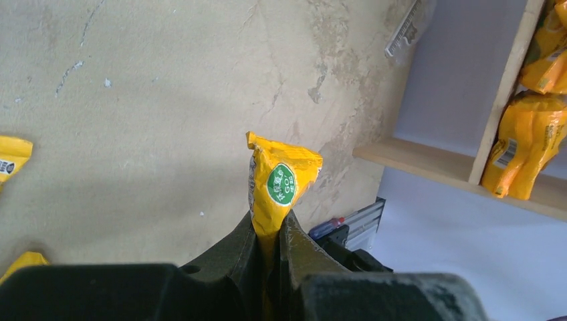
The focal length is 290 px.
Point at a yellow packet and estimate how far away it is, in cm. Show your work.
Location: (534, 118)
Edge pixels: (510, 195), (543, 96)
Span in the image = √((543 − 510)² + (195 − 96)²) = 104 px
Physical span ≈ 13.7 cm
Depth = focal length × physical span / span in the image = 290 × 13.7 / 104 = 38.2 cm
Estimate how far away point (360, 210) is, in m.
0.686
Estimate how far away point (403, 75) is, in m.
0.640
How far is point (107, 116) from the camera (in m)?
0.223
